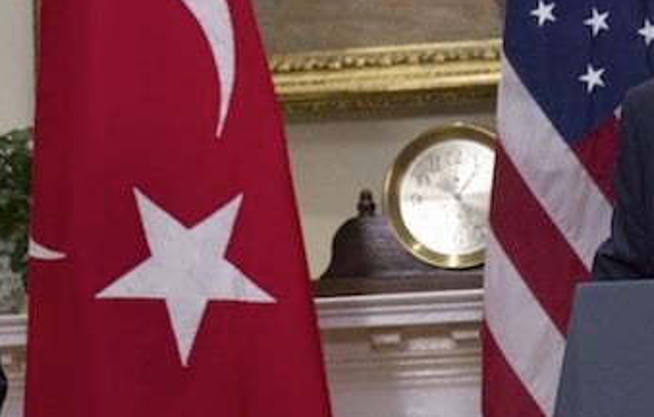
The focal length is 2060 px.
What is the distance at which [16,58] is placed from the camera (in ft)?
16.3

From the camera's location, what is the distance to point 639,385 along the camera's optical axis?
71.8 inches

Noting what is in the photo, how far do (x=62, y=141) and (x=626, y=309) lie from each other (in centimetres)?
215

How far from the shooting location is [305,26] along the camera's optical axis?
4.81 metres

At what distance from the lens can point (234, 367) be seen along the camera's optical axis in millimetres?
3740

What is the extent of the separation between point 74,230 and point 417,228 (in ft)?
3.37

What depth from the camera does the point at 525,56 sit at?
13.2 feet

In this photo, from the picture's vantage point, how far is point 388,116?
15.7 feet

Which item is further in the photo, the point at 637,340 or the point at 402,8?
the point at 402,8

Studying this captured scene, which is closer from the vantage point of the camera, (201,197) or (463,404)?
(201,197)

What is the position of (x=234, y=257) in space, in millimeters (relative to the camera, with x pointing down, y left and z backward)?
(90, 170, -3776)

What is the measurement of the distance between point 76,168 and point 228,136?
288 mm

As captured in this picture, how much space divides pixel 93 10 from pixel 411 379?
1.17 metres

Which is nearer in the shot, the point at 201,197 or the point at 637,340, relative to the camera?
the point at 637,340

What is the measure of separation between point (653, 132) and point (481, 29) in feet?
7.20

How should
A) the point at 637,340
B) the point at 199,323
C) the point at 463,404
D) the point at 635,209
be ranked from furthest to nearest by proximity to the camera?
the point at 463,404, the point at 199,323, the point at 635,209, the point at 637,340

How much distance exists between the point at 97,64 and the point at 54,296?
1.43ft

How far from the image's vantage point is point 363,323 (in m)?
4.42

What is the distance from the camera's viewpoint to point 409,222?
4.57 m

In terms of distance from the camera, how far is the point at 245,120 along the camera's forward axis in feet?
12.5

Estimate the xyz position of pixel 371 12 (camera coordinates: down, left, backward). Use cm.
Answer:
(-45, -10, -479)

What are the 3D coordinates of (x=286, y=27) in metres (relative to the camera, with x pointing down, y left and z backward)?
(-0.42, 0.09, -4.82)

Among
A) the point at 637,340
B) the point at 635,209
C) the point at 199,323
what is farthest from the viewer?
the point at 199,323
